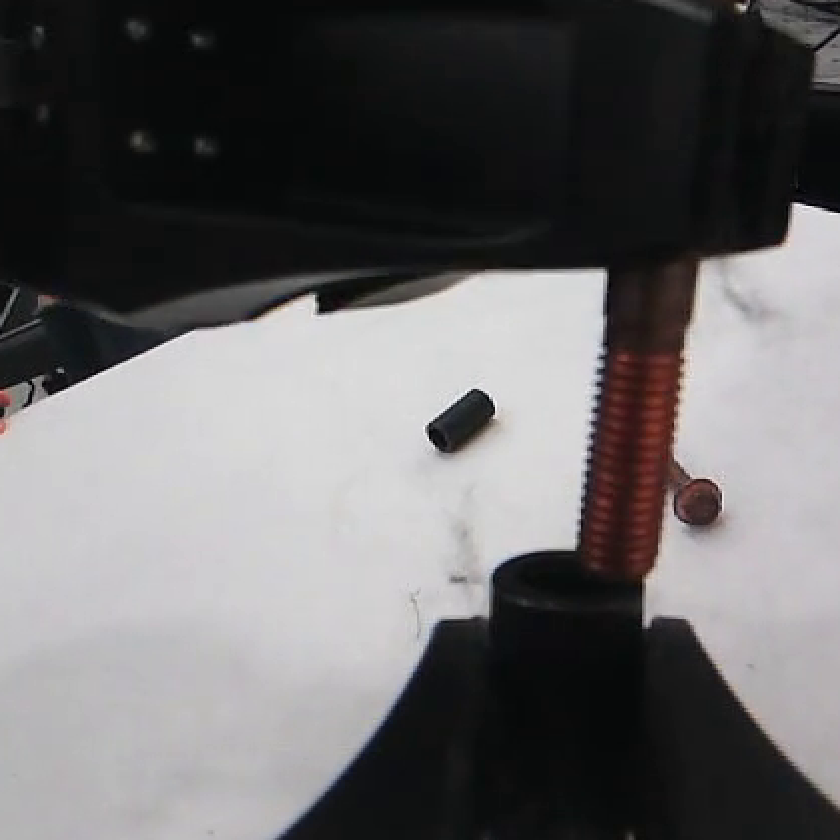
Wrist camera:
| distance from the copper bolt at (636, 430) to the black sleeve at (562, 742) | 3.4 cm |
